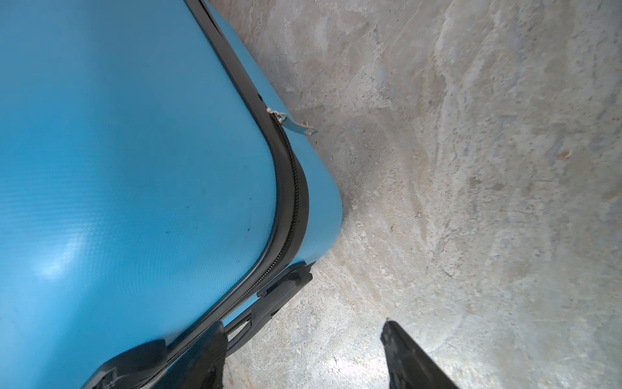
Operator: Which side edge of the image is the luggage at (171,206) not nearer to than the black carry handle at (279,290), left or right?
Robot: right
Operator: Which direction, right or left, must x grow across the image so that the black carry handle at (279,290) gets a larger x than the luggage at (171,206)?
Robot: right
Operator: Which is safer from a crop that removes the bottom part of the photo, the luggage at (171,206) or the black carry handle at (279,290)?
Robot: the luggage
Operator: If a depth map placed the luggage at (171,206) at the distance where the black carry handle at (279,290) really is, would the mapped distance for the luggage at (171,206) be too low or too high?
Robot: too high
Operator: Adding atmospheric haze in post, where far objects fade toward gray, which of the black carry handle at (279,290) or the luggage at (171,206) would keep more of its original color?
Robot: the luggage
